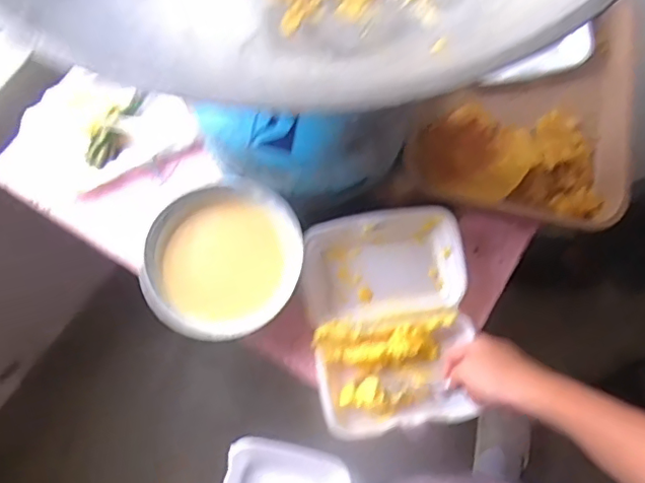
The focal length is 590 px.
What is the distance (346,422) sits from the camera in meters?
0.638

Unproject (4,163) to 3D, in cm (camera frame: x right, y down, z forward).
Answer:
(-40.3, -9.8, 74.3)

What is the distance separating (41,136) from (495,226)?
0.572 metres

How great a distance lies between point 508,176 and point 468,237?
0.088m

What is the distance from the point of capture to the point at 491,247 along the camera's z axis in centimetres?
70.7

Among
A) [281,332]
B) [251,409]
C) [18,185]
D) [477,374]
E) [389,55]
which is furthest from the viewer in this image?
[251,409]

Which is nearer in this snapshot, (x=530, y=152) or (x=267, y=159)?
(x=267, y=159)

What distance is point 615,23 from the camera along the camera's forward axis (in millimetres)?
754

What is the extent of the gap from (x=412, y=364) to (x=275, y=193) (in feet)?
0.803

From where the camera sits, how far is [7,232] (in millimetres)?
1663

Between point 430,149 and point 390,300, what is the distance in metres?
0.195

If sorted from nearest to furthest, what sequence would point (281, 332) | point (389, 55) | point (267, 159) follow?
point (389, 55) → point (267, 159) → point (281, 332)

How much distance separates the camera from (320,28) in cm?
38.9

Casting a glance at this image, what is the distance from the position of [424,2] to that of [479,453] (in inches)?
41.92

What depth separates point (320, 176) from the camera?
0.601 m

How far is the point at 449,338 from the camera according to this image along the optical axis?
26.16 inches

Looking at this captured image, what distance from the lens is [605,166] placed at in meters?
0.712

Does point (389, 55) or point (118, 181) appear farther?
point (118, 181)

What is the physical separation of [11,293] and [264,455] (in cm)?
141.2

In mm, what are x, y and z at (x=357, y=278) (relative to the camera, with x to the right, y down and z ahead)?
(41, 43, 684)

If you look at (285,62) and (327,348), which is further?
(327,348)

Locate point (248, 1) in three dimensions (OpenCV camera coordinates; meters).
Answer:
(-0.050, -0.164, 0.400)

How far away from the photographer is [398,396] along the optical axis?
0.628 m
